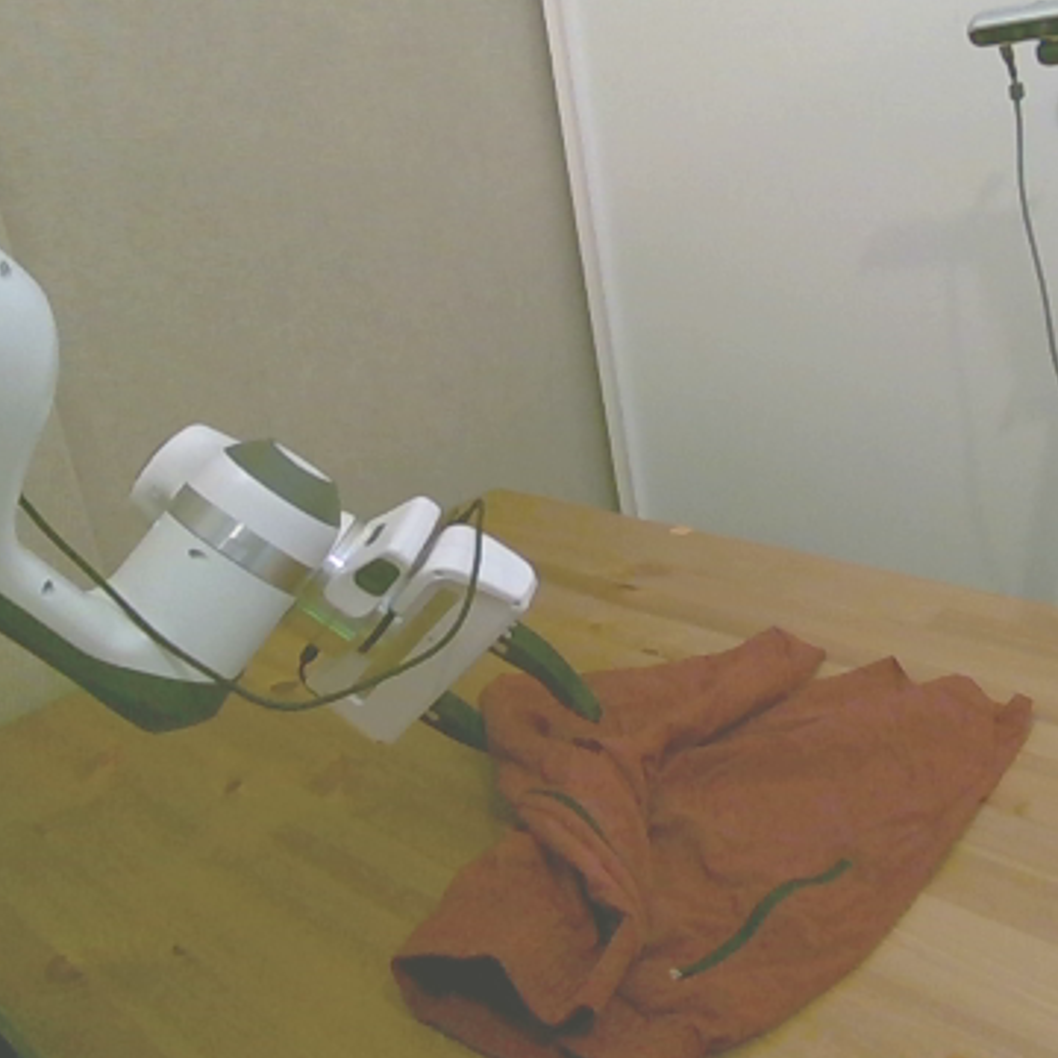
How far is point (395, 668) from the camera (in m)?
0.823
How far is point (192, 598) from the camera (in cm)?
66.4
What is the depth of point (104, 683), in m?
0.638
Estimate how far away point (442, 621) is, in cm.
79.4
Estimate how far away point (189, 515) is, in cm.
67.8
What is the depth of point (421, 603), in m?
0.793
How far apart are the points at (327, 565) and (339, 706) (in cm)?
14.1
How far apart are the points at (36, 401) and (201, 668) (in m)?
0.206
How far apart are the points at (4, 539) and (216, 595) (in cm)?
12.9
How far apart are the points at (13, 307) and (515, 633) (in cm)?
39.9
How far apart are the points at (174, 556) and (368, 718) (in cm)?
24.5
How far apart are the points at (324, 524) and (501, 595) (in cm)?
13.2
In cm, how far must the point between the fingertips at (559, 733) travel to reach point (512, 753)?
4.1
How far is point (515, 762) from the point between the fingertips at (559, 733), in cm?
4.2
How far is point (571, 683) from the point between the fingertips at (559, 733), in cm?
5.7
